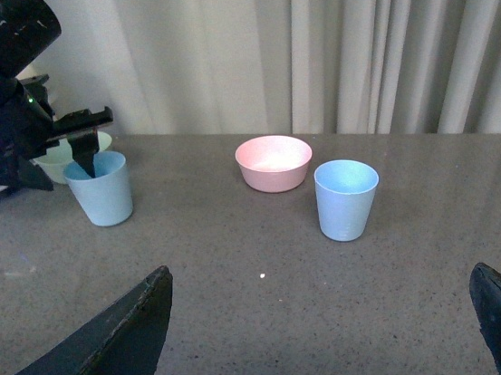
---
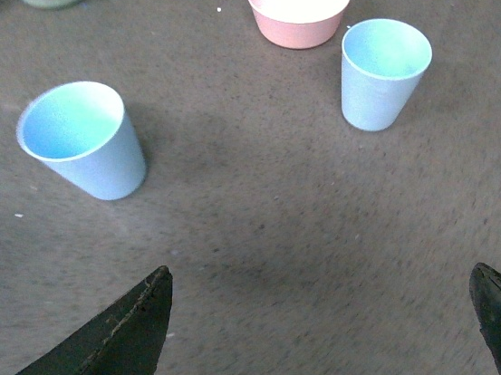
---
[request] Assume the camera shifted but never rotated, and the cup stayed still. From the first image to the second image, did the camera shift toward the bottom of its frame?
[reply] Yes
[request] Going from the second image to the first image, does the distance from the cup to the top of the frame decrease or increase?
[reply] Increase
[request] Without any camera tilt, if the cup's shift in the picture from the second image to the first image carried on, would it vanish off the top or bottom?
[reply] Bottom
